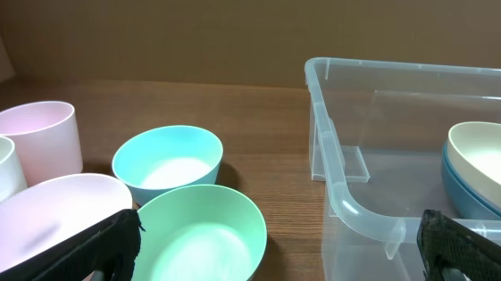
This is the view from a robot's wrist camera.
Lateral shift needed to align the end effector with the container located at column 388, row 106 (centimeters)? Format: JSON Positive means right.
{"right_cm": 14.7}

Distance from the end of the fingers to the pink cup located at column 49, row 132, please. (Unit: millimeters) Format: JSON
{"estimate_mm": 311}

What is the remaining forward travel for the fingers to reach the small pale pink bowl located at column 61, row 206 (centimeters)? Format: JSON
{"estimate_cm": 14.7}

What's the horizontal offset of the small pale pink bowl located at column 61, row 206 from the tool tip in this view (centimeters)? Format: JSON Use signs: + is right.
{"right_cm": -21.8}

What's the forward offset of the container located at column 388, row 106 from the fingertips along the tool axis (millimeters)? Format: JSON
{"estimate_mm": 293}

